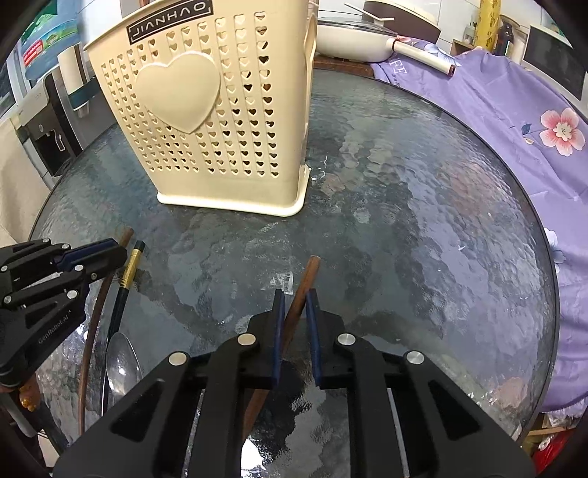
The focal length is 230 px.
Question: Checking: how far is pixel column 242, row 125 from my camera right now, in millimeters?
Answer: 109mm

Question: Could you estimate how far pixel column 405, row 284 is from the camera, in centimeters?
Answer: 13.8cm

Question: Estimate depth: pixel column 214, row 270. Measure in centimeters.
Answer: 14.5cm

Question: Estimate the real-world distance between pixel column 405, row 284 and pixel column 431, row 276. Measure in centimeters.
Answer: 2.4cm

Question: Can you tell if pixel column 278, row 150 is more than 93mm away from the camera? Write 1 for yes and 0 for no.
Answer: 1

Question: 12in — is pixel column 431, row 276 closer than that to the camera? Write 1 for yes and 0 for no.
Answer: 1

